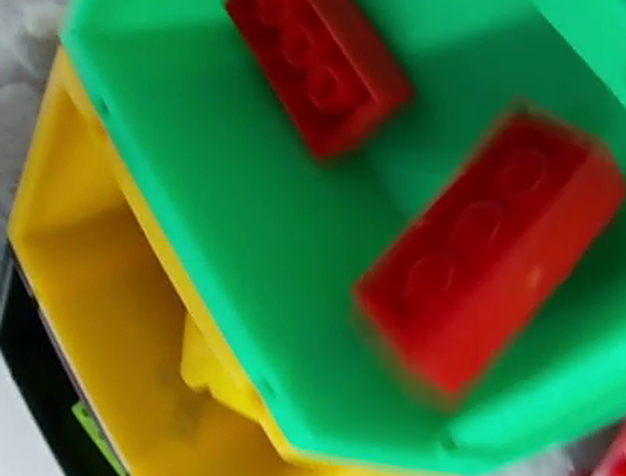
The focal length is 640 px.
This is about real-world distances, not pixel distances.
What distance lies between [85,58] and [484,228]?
120 millimetres

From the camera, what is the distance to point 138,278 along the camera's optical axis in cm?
28.2

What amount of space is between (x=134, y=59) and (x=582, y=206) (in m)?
0.13

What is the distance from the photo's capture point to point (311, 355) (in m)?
0.16

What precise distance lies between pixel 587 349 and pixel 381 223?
8.2cm

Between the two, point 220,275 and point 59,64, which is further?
point 59,64

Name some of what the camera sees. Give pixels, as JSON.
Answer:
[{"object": "green plastic bin", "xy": [605, 85]}]

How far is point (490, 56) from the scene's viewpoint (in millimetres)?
170

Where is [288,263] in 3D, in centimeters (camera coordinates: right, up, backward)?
(-0.6, -0.7, -17.1)

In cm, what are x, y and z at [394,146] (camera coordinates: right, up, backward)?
(2.6, 2.9, -20.2)

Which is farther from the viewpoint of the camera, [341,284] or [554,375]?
[341,284]

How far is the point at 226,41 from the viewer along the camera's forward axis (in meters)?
0.21

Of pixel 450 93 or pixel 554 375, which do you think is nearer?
pixel 554 375

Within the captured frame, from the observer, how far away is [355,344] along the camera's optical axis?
0.17 m

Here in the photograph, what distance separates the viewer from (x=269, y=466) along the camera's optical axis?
10.50 inches

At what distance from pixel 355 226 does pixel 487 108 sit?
0.171 ft

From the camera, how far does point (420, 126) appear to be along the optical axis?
193mm

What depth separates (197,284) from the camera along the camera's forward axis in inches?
6.31
